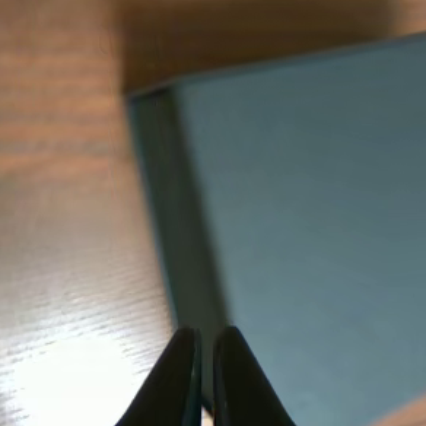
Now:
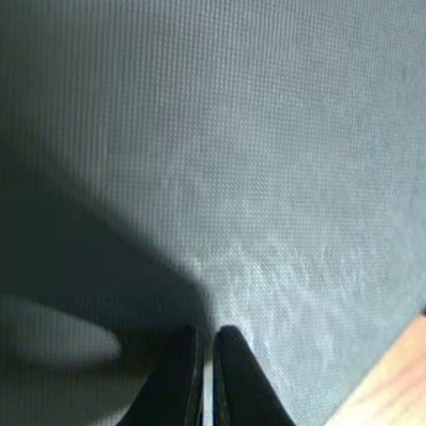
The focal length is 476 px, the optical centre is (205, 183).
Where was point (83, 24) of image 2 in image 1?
[376, 192]
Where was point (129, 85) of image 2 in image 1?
[380, 216]
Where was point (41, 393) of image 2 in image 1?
[317, 316]
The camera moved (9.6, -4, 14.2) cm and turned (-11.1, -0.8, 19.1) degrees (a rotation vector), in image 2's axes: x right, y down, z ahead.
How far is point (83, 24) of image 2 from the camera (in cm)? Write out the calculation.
Match in image 1: (376, 192)
Lens distortion: small
Without the rotation = (376, 192) rotated by (11.1, 0.8, -19.1) degrees = (366, 40)
Parallax in x = 366 - 83 = 283 px
Pixels from centre = 366 - 205 = 161 px
Depth = (focal length * move right - pixels from centre * move ahead) / parallax = (476 * 9.6 - 161 * 14.2) / 283 = (4569.6 - 2286.2) / 283 = 2283.4 / 283 = 8.1 cm
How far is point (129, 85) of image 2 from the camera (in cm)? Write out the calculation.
Match in image 1: (380, 216)
Lens distortion: small
Without the rotation = (380, 216) rotated by (11.1, 0.8, -19.1) degrees = (376, 63)
Parallax in x = 376 - 129 = 247 px
Pixels from centre = 376 - 205 = 171 px
Depth = (focal length * move right - pixels from centre * move ahead) / parallax = (476 * 9.6 - 171 * 14.2) / 247 = (4569.6 - 2428.2) / 247 = 2141.4 / 247 = 8.7 cm
